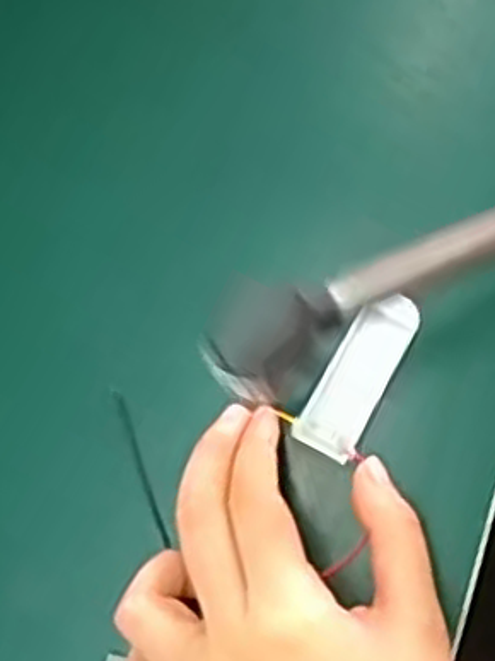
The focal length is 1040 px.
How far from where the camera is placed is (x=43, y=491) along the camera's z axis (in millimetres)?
359

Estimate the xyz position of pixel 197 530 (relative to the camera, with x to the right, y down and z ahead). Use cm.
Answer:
(-1.4, 5.8, 31.6)

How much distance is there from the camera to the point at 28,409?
0.364 m

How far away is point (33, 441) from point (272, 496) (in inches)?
3.62

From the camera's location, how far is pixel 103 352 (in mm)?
364

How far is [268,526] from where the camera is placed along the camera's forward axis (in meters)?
0.309

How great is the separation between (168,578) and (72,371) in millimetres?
82

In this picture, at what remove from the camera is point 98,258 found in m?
0.369

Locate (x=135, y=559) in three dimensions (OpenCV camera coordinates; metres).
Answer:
(-0.035, 0.072, 0.348)

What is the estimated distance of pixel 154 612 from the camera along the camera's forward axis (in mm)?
311

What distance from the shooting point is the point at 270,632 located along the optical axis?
29.4cm

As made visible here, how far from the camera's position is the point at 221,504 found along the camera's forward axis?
1.037 feet

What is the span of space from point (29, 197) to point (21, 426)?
0.080 metres

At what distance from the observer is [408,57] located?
0.367m

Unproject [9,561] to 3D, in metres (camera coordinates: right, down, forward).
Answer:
(-0.076, 0.074, 0.357)
